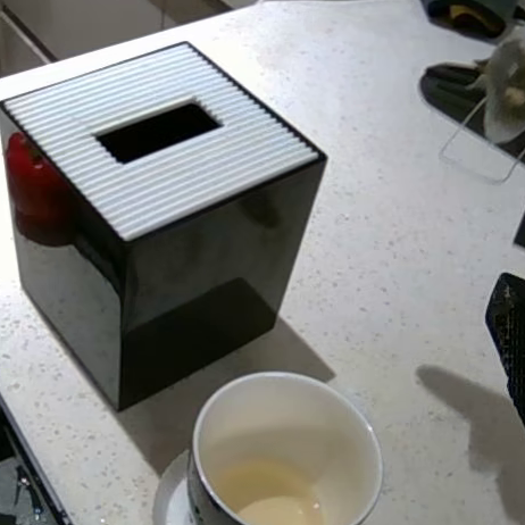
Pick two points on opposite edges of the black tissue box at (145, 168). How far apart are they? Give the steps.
True size ≈ 19.4 cm
Opposite edges: (93, 71), (241, 344)
Size in pixels = √((241 − 93)² + (344 − 71)²) = 311 px
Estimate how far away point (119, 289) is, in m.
0.379
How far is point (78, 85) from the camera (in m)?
0.429
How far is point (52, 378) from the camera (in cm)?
48.5
